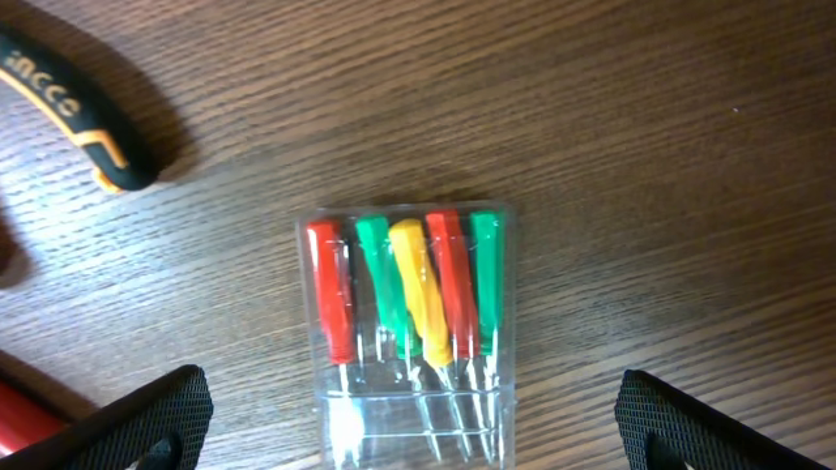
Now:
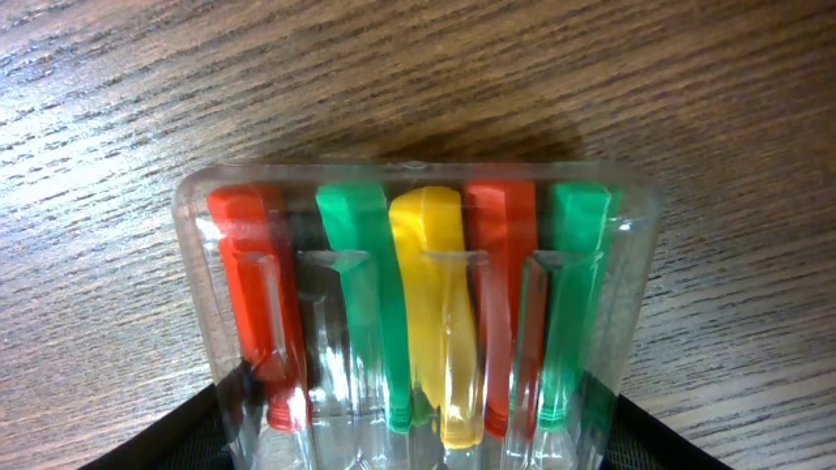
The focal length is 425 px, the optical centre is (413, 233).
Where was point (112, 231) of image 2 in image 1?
[267, 240]
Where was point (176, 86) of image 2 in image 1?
[316, 168]
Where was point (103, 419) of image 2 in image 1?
[234, 360]
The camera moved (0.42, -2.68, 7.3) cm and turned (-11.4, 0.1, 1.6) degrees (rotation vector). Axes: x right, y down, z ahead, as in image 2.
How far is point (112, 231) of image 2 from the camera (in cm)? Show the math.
Match in image 1: (267, 240)
Lens distortion: small
Without the rotation = (267, 240) rotated by (11.4, -0.1, -1.6) degrees = (263, 159)
Shift in x = 263 - 112 = 151 px
Pixels from centre = 263 - 413 = -150 px
Depth = (focal length * move right - pixels from centre * move ahead) / shift = (425 * 0.42 - (-150) * 7.3) / 151 = (178.5 - (-1095)) / 151 = 1273.5 / 151 = 8.4 cm
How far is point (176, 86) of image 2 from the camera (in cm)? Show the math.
Match in image 1: (316, 168)
Lens distortion: small
Without the rotation = (316, 168) rotated by (11.4, -0.1, -1.6) degrees = (307, 80)
Shift in x = 307 - 176 = 131 px
Pixels from centre = 307 - 413 = -106 px
Depth = (focal length * move right - pixels from centre * move ahead) / shift = (425 * 0.42 - (-106) * 7.3) / 131 = (178.5 - (-773.8)) / 131 = 952.3 / 131 = 7.3 cm
